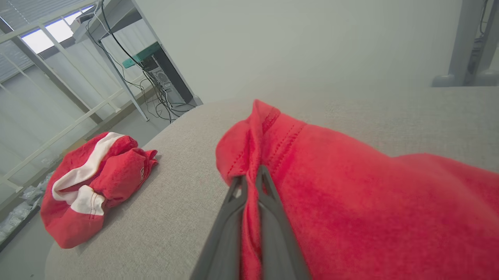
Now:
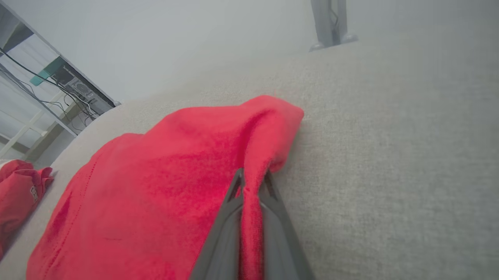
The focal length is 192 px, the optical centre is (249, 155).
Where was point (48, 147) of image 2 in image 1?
[119, 123]
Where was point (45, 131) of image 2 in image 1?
[119, 108]
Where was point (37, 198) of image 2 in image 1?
[142, 180]
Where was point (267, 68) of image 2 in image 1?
[448, 97]
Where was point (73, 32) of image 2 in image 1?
[179, 25]
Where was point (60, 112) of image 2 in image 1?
[135, 94]
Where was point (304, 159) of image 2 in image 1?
out of view
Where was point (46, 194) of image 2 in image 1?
[151, 177]
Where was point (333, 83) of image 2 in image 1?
out of view
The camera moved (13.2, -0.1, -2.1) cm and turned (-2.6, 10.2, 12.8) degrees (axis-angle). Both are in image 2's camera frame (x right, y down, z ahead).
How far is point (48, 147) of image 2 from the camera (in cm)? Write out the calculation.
Same point in image 1: (119, 123)
Lens distortion: too large to triangulate
Depth ~ 175.1 cm
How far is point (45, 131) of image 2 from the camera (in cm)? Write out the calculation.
Same point in image 1: (119, 108)
Lens distortion: too large to triangulate
Depth ~ 178.7 cm
